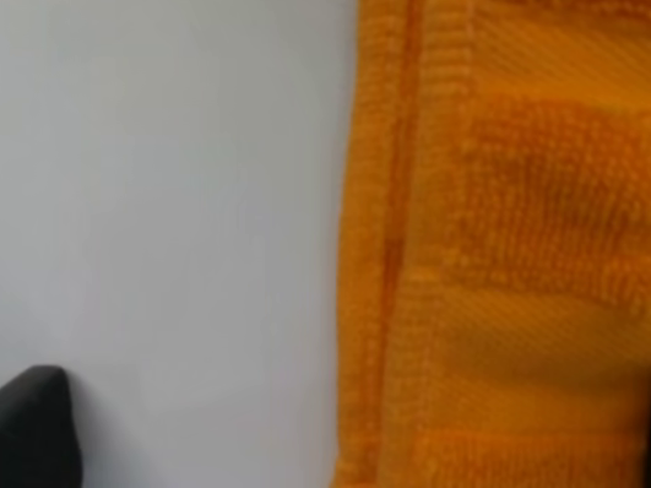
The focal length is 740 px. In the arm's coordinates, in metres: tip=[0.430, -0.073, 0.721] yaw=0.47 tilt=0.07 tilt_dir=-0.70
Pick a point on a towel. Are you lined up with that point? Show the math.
Towel: at (536, 217)
Going straight down, the gripper lands at: (361, 388)
Offset right in the picture ≈ 0.023 m
Offset up in the picture ≈ 0.033 m
Picture right, in the arm's axes = (cos(yaw), sin(yaw)) = (cos(0.47), sin(0.47)) = (0.892, 0.453)
Picture up, in the arm's axes = (-sin(yaw), cos(yaw)) = (-0.453, 0.892)
Move = offset right × picture right + offset up × picture up = 0.023 × (0.892, 0.453) + 0.033 × (-0.453, 0.892) = (0.006, 0.040) m
New position = tip + move = (0.430, -0.073) + (0.006, 0.040) = (0.436, -0.033) m
Distance to move = √(0.006² + 0.040²) = 0.040 m
Lined up (within 0.02 m)? 0.040 ≥ 0.02, so no
